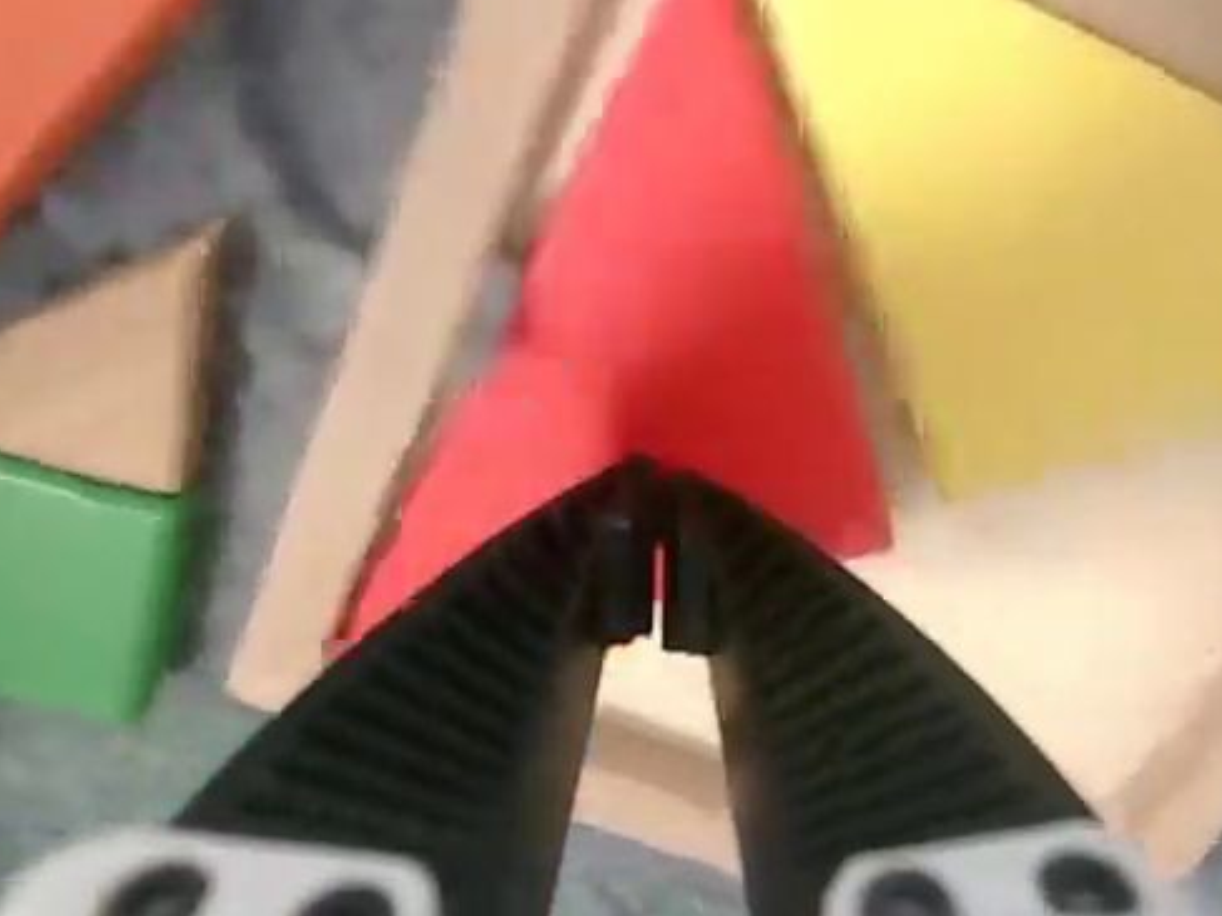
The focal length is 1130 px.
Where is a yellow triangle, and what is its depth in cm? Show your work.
Pixel: (1105, 262)
Edges: (934, 468), (1141, 61)
Size in the image = sqrt((1141 - 934)**2 + (468 - 61)**2) = 457 px
Actual size ~ 4.6 cm
Depth = focal length * actual size / size in the image = 1130 * 4.6 / 457 = 11.4 cm
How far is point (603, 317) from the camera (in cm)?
12.0
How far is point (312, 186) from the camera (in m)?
0.119
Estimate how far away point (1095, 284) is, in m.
0.111
